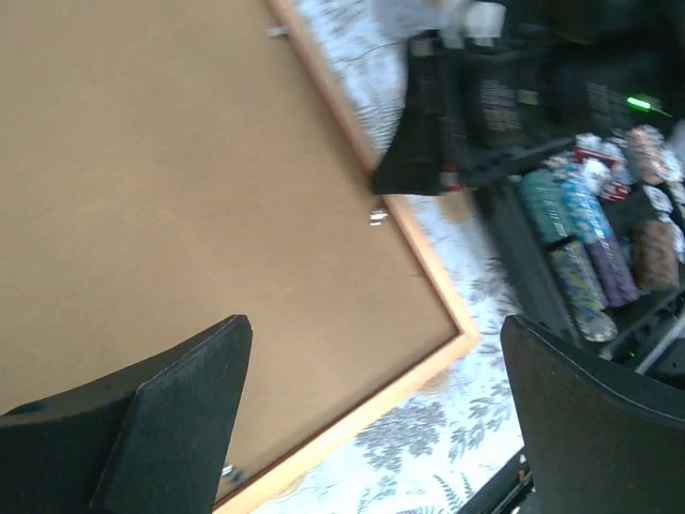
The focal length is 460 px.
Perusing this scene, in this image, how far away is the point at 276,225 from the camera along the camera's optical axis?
0.35 meters

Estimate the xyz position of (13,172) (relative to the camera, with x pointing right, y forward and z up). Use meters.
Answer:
(-0.205, 0.307, 0.052)

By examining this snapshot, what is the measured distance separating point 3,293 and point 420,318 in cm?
28.1

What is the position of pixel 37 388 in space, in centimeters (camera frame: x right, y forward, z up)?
(-18.0, 28.8, -7.8)

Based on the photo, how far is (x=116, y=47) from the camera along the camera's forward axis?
33.9 centimetres

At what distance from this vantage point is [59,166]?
0.32m

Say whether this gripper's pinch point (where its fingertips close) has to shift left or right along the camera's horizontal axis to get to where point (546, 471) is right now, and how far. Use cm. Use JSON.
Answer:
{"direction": "right", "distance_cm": 3.7}

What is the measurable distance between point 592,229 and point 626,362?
0.17 m

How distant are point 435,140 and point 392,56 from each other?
0.23 meters

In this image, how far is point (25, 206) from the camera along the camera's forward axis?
30.6 cm

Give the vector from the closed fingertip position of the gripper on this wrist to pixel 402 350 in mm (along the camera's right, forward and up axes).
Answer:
(36, 208, -53)

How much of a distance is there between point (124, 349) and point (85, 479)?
25.8cm

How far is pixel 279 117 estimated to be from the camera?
0.38m

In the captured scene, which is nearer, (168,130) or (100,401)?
(100,401)

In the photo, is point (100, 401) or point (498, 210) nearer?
point (100, 401)

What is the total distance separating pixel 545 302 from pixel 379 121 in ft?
0.78

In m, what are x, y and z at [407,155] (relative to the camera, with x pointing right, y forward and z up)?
(0.047, 0.325, 0.072)

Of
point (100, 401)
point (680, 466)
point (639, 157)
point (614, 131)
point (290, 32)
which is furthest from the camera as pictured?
point (639, 157)

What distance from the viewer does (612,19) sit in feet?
0.66

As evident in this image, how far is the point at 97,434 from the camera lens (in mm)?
71

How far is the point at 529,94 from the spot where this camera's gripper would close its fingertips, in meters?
0.18

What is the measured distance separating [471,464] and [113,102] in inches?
15.57

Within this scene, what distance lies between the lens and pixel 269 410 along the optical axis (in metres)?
0.31

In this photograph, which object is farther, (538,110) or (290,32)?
(290,32)

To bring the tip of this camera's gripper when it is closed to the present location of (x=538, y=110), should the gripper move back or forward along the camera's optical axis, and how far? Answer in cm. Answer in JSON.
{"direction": "forward", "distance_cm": 10.2}

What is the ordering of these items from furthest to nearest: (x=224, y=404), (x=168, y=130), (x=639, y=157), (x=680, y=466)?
(x=639, y=157)
(x=168, y=130)
(x=224, y=404)
(x=680, y=466)

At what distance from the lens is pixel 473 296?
0.44 meters
